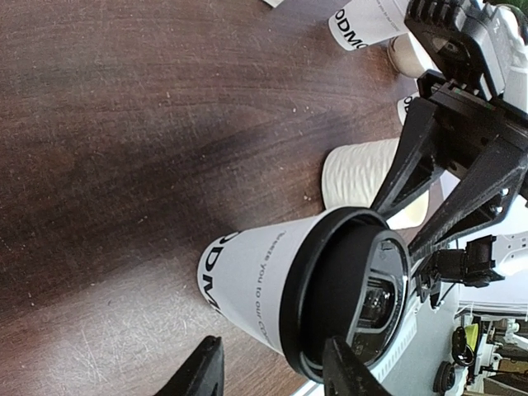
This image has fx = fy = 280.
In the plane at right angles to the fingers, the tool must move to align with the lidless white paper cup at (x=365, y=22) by 11.9 cm right and 18.4 cm up.
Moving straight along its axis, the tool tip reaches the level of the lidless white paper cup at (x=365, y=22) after 30.8 cm.
